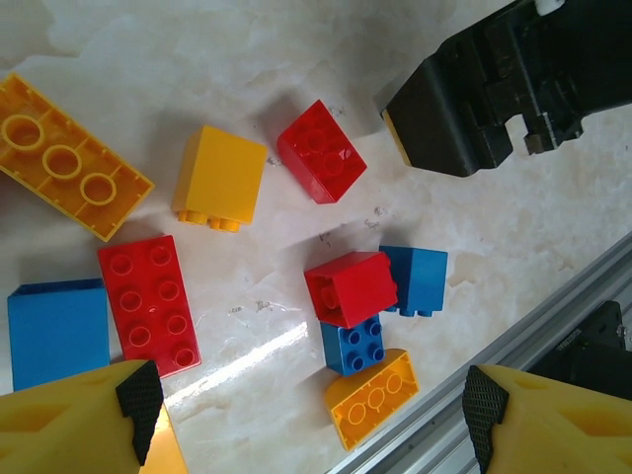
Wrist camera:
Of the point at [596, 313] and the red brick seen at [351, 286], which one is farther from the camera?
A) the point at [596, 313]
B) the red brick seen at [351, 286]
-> A
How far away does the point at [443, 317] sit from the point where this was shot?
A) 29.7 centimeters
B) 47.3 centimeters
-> A
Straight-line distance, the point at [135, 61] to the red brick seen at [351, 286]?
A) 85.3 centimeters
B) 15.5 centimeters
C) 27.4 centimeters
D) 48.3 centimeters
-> B
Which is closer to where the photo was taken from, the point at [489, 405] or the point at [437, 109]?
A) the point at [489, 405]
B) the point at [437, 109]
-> A
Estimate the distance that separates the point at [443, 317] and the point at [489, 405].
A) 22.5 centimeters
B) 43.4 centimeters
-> A
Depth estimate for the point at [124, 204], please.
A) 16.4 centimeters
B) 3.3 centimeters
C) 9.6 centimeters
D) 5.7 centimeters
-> A
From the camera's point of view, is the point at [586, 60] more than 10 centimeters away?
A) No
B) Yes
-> B
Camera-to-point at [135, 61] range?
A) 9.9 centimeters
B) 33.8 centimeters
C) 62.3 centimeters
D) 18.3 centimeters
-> D
